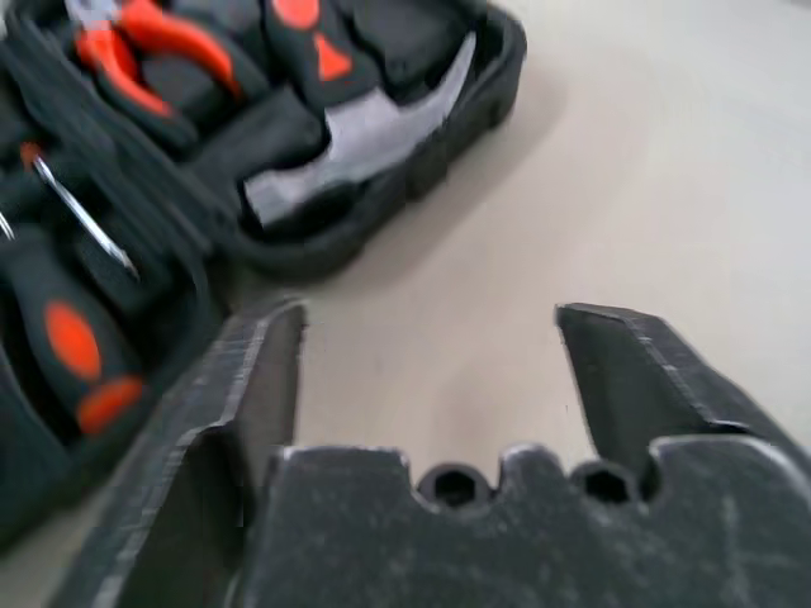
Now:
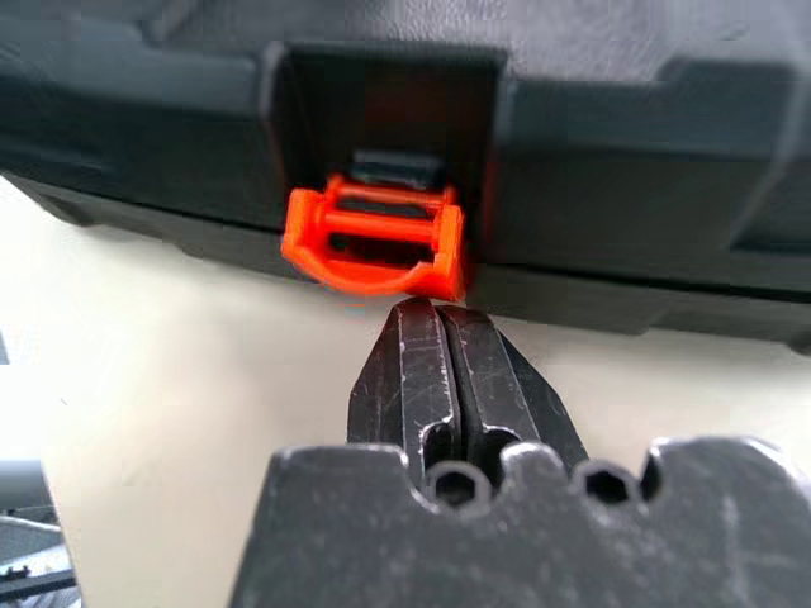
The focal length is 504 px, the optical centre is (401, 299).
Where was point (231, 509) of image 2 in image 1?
out of view
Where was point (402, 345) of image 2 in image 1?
on the gripper
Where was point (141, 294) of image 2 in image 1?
out of view
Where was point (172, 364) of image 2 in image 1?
out of view
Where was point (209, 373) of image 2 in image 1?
out of view
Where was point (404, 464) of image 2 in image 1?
on the gripper
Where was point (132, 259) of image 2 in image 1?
out of view
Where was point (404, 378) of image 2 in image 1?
on the gripper
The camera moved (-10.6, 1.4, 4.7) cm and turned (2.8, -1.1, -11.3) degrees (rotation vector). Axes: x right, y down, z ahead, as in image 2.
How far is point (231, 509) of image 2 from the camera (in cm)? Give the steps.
Same point in image 1: out of view, so can't triangulate
Depth by eye ≈ 10.8 cm
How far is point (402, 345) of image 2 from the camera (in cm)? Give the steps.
Same point in image 1: it moves with the camera, so can't triangulate
Depth by eye ≈ 7.5 cm
